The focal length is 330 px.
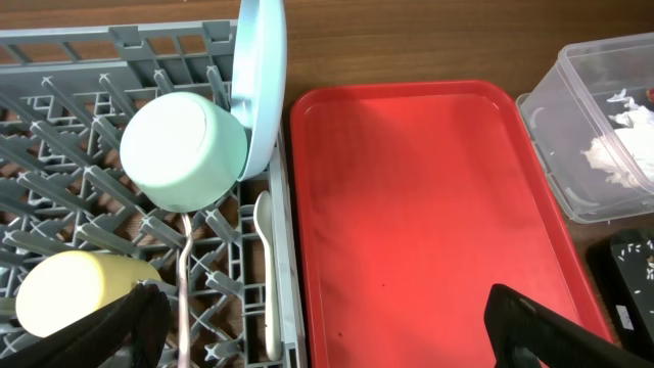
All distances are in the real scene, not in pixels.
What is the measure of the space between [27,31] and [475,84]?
0.526m

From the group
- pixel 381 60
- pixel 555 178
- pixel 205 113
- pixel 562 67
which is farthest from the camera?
pixel 381 60

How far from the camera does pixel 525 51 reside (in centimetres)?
50.4

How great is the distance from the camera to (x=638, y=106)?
43.6 centimetres

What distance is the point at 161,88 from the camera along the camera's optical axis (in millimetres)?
349

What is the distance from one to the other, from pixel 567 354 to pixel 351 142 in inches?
14.34

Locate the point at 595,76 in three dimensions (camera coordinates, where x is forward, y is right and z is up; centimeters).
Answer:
(43.2, 35.2, 14.3)

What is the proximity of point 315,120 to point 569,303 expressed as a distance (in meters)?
0.355

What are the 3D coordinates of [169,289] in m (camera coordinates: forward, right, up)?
(0.310, -0.149, -0.099)

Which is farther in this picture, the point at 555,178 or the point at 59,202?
the point at 555,178

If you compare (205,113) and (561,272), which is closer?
(205,113)

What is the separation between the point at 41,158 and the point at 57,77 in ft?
0.318

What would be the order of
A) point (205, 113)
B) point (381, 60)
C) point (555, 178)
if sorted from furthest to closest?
1. point (381, 60)
2. point (555, 178)
3. point (205, 113)

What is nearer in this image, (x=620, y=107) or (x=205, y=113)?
(x=205, y=113)

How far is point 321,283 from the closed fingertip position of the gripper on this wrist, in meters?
0.261

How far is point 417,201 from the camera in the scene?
0.390 meters

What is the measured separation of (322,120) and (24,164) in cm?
33.0

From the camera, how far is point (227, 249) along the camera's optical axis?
346 millimetres

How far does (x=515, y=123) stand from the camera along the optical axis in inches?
16.83

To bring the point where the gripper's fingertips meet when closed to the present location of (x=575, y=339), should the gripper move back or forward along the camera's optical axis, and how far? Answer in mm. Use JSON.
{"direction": "back", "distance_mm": 32}

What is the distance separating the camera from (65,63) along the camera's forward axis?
1.223 ft

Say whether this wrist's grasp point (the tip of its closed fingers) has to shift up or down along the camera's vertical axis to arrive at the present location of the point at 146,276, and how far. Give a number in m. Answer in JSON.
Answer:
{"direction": "down", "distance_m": 0.045}

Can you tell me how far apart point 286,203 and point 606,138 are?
0.323 metres

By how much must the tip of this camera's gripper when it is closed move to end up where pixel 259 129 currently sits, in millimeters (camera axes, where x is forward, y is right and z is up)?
(160, -52, 76)

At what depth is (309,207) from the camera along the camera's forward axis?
0.380 m

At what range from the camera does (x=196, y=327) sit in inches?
11.98

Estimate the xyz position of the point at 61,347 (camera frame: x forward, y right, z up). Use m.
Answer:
(0.061, -0.049, -0.030)
